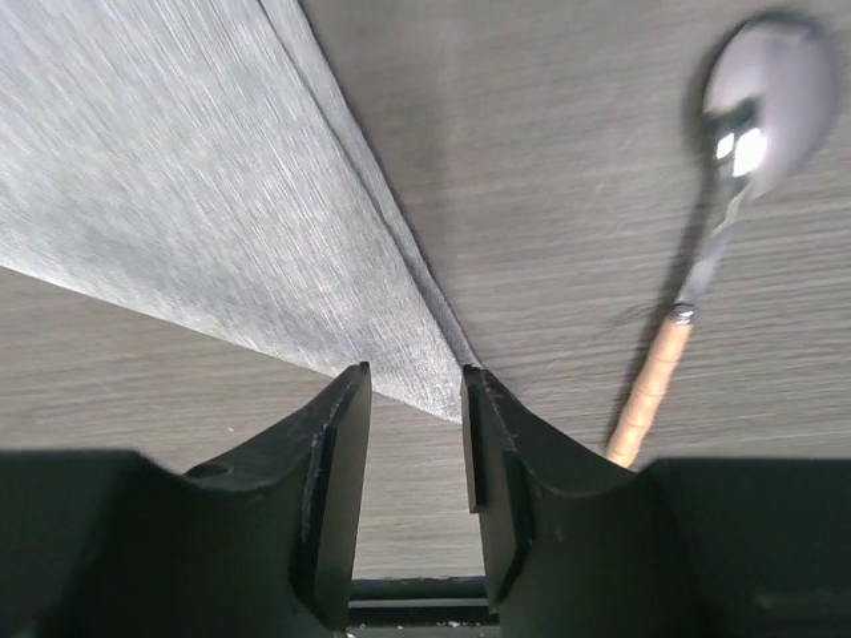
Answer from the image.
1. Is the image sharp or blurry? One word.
Blurry
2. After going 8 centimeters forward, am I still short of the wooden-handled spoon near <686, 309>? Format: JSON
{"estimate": false}
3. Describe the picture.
A black gripper is at the corner of a grey cloth on a wood-grain surface, with a wooden-handled metal spoon to the right.
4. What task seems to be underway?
Folding or moving a cloth
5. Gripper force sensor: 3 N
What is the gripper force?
The gripper force is 3 N.
